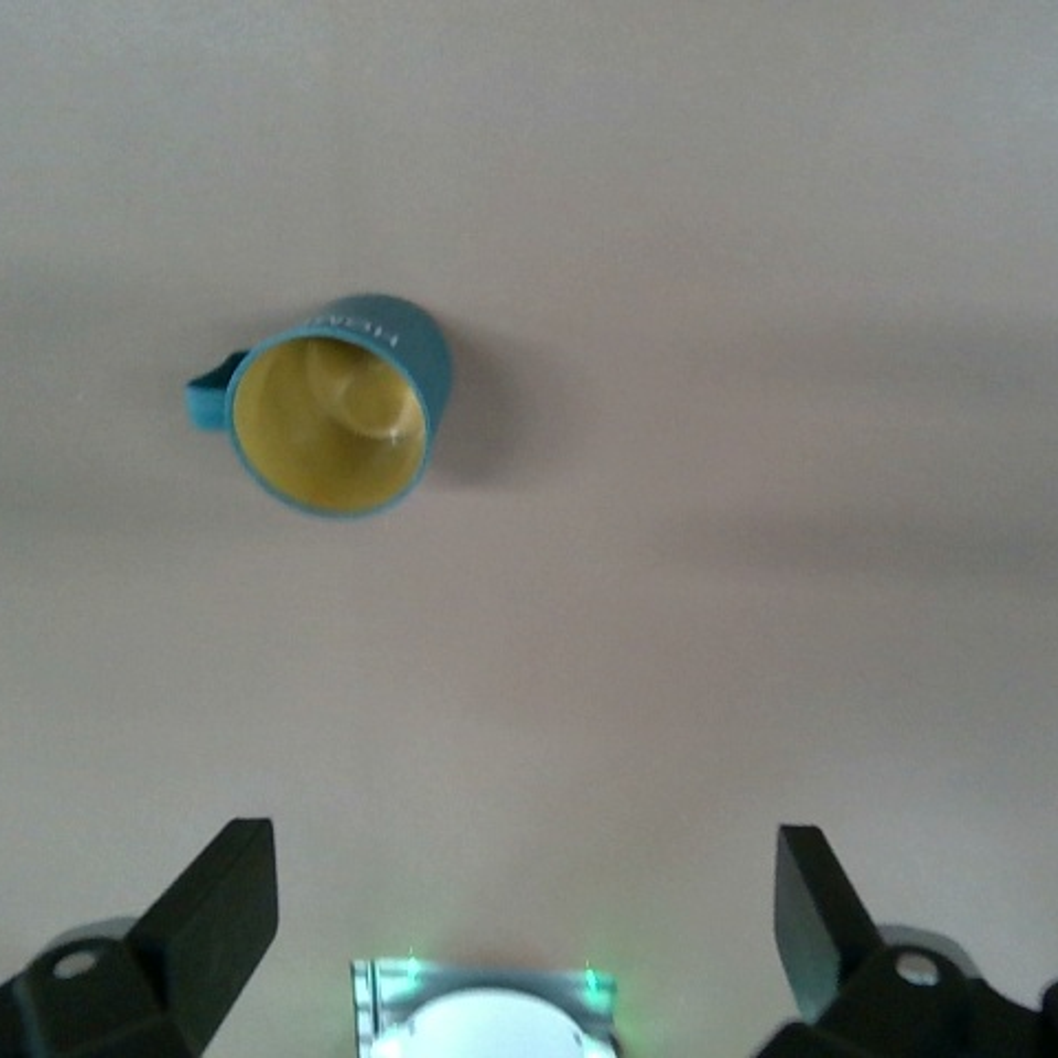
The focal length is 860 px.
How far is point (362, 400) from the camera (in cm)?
44.0
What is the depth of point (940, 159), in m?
0.388
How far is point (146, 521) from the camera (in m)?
0.473
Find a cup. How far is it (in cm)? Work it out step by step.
Position in the image: (331, 406)
Edge pixels: (244, 464), (450, 359)
Size in pixels = √((450 − 244)² + (464 − 359)²) = 231 px
Real size ≈ 10.9 cm
Depth = focal length × real size / size in pixels = 860 × 10.9 / 231 = 40.6 cm
